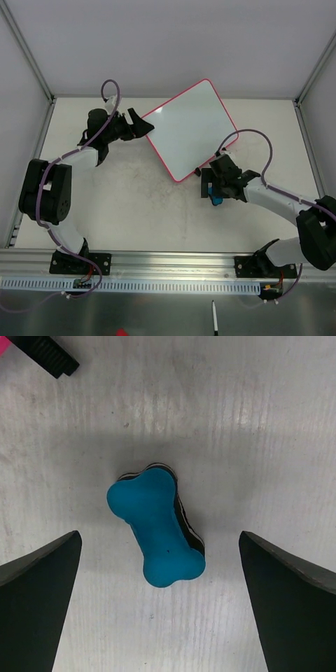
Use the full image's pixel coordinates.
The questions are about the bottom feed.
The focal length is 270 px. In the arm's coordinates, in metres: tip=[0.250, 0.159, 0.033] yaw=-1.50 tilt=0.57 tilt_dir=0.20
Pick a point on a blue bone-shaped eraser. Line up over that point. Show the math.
Blue bone-shaped eraser: at (155, 529)
Where the gripper would land: (160, 535)
Error right in the picture ≈ -0.002 m
Error up in the picture ≈ 0.004 m
Picture right, in the arm's axes = (cos(yaw), sin(yaw)) = (cos(-1.50), sin(-1.50)) = (0.071, -0.997)
Picture up, in the arm's axes = (-sin(yaw), cos(yaw)) = (0.997, 0.071)
Move = error right × picture right + error up × picture up = -0.002 × (0.071, -0.997) + 0.004 × (0.997, 0.071) = (0.004, 0.002) m
New position = tip + move = (0.250, 0.159) + (0.004, 0.002) = (0.254, 0.161) m
Distance to move = √(0.004² + 0.002²) = 0.004 m
Lined up already (within 0.02 m)? 0.004 < 0.02, so yes
